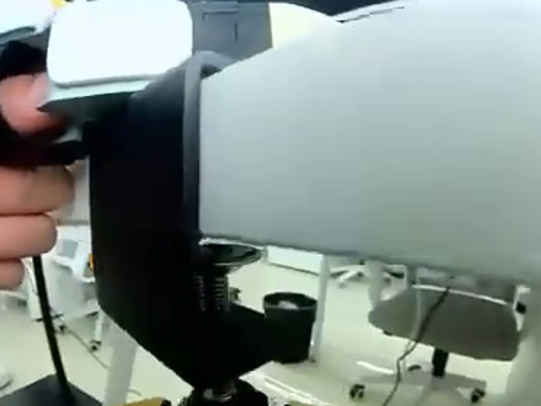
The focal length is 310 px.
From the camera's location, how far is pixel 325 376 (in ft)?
3.964

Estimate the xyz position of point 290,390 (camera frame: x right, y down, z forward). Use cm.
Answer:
(10.2, 76.5, 109.6)

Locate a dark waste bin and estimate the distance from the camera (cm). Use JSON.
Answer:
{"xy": [291, 323], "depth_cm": 136.6}

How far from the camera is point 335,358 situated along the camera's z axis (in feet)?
4.493

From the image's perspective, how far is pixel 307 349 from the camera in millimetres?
1395

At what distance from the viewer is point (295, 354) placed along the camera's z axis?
1.379m

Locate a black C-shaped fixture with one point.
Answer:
(153, 226)

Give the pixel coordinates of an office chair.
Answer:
(444,326)

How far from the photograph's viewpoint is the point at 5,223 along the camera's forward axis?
0.076m

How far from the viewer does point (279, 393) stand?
1068 mm

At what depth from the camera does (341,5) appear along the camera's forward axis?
2.659 meters

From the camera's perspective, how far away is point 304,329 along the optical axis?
4.522 ft

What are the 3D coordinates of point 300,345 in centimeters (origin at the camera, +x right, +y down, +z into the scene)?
(16.0, 68.8, 138.1)
